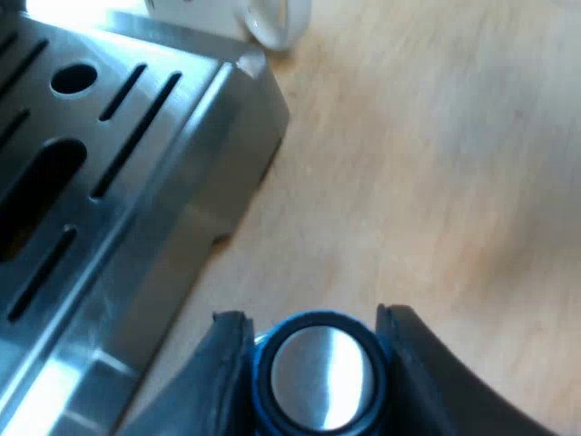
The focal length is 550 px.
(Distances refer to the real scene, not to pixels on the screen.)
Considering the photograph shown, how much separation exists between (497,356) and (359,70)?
0.168 meters

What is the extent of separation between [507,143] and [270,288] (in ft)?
0.461

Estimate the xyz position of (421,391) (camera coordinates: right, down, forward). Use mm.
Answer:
(19, 24, 84)

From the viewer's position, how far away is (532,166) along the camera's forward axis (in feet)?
0.883

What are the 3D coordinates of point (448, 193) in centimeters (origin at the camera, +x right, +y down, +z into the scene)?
(7.1, -1.8, 26.3)

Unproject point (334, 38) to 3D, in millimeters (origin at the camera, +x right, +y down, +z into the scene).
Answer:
(21, -111, 318)

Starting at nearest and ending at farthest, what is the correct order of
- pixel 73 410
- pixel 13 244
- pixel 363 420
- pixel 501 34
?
pixel 363 420
pixel 73 410
pixel 13 244
pixel 501 34

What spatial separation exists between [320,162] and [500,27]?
0.464 ft

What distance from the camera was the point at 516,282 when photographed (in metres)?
0.239

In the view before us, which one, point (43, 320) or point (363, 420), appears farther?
point (43, 320)

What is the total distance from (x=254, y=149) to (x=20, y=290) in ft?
0.354

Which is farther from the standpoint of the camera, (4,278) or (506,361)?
(506,361)

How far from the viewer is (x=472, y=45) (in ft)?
1.025

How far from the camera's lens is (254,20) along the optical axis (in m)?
0.296

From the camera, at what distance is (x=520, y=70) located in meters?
0.302

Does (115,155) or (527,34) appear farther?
(527,34)

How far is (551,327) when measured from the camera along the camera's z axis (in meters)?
0.228

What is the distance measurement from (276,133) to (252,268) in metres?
0.064

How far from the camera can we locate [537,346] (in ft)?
0.735

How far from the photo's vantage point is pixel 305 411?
0.314 ft

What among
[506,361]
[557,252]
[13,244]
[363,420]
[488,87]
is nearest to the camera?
[363,420]

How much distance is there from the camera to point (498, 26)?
1.050 feet

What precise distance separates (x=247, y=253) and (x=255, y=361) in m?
0.147
